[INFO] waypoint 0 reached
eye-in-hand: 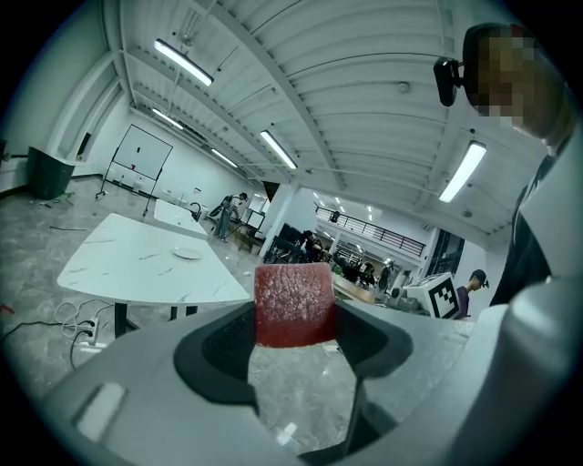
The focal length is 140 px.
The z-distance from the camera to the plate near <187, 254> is 0.6 m.
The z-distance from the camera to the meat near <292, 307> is 0.1 m.
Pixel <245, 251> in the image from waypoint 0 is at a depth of 4.1 m.
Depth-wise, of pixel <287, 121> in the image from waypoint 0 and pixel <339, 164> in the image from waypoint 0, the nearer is pixel <287, 121> in the image from waypoint 0.
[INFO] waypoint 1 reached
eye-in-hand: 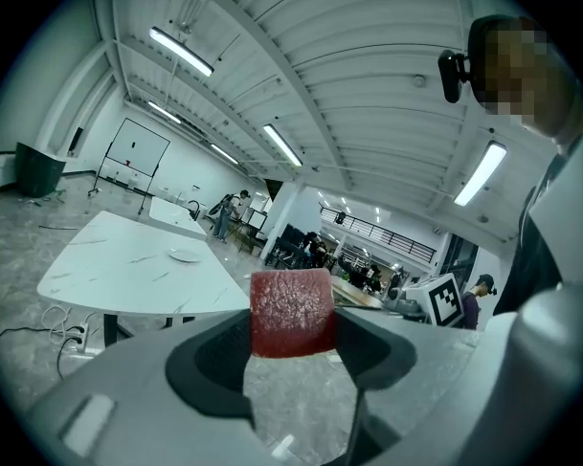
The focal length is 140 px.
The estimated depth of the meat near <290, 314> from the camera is 0.1 m.
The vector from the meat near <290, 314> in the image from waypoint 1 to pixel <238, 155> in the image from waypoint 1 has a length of 5.6 m.
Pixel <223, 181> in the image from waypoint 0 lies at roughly 4.9 m from the camera.
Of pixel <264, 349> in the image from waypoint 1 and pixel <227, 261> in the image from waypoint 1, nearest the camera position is pixel <264, 349> in the image from waypoint 1.
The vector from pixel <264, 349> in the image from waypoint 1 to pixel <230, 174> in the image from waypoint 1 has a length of 6.0 m.
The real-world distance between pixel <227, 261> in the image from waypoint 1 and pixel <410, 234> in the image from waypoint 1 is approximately 7.3 m.
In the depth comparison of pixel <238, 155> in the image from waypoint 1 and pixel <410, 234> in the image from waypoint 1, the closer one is pixel <238, 155> in the image from waypoint 1.
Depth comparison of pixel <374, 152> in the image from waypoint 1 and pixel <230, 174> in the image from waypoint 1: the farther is pixel <230, 174> in the image from waypoint 1.
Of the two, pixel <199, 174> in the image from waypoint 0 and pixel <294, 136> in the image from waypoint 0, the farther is pixel <199, 174> in the image from waypoint 0.
